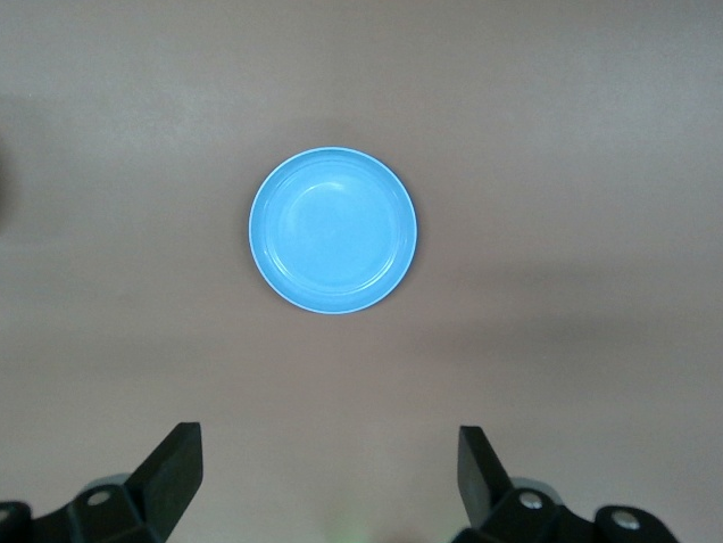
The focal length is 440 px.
Compute the depth of the surface at 532,518 in camera coordinates. No need to be exact. -> Around 10 centimetres.
Compute the depth of the surface at 566,252 in camera coordinates. No need to be exact. -> Around 55 centimetres.
Compute the depth of the surface at 204,21 in camera coordinates. No need to be exact. -> Around 50 centimetres.
Compute the depth of the surface at 698,80 in camera coordinates. No need to be exact. -> Around 51 centimetres.
Compute the depth of the surface at 409,509 in camera coordinates. No need to be exact. -> Around 61 centimetres.
Compute the depth of the surface at 468,338 in camera coordinates. No need to be exact. -> Around 57 centimetres.
Depth estimate for the surface at 98,402, please. No need to be exact. -> About 59 centimetres.
